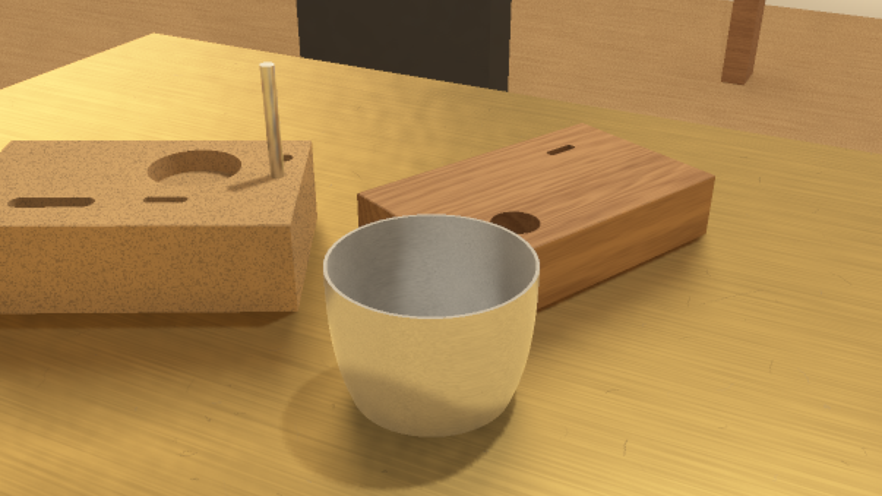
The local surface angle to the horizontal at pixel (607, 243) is 90 degrees.
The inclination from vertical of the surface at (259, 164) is 90 degrees.
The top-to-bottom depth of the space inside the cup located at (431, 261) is 4.9 cm.
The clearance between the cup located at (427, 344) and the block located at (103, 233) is 4.0 cm.
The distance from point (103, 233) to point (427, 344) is 15.6 cm.
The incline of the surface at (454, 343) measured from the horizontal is 89 degrees.
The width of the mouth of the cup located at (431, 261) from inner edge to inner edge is 7.1 cm.
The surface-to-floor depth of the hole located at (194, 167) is 1.0 cm.
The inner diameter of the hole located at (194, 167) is 4.0 cm.
